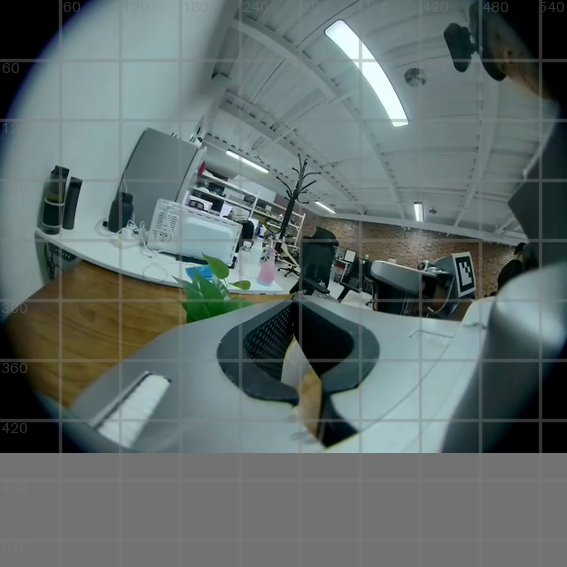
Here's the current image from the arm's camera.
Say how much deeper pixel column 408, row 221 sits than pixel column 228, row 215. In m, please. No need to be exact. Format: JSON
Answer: {"result_m": 1.3}
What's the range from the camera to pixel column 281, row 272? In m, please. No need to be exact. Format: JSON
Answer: {"result_m": 3.1}
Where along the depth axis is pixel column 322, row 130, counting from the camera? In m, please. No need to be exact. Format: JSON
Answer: {"result_m": 1.8}
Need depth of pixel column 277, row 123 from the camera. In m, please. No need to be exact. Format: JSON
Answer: {"result_m": 1.9}
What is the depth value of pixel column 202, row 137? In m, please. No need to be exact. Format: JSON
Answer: {"result_m": 1.7}
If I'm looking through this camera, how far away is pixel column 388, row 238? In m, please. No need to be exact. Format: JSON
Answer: {"result_m": 3.4}
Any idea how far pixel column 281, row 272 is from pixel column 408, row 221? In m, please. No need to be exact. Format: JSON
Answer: {"result_m": 3.9}
